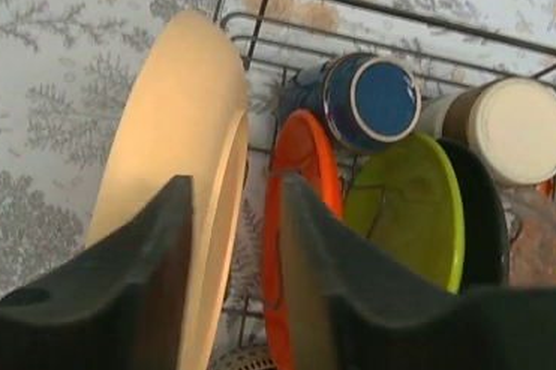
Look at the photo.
Q1. is the robot's hand on the left or right of the red-orange plate near x=303, y=150 in this shot?
A1. Left

Q2. Quick check: is the hand left or right of the rack near x=286, y=27 in the frame?
A2. Left

Q3. Which side of the dark blue mug are the jaws on in the picture, left or right?
A3. Left

Q4. Tell me: which way should the gripper move sideways to line up with the green plate near x=402, y=204, left or right?
A4. Right

Q5. The green plate near x=402, y=204 remains still. In the picture, must the rack near x=286, y=27 travel down or up to get to it?
A5. Down

Q6. The dark blue mug won't move. To reach it, does the rack near x=286, y=27 go up or down in the image?
A6. Down

